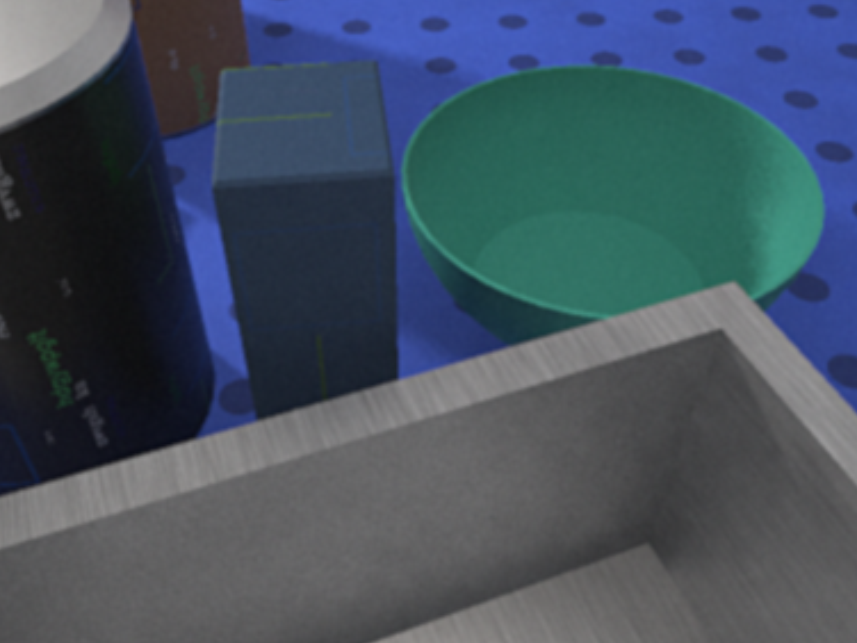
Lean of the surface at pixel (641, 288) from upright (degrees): 90 deg
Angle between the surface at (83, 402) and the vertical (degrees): 0 deg
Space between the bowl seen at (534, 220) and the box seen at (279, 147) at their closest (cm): 2.1 cm
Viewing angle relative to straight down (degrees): 44 deg
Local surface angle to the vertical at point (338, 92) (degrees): 90 deg
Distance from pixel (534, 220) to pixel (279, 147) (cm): 15.3 cm
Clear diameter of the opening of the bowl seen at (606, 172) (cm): 10.1 cm
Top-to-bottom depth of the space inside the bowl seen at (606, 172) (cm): 3.9 cm
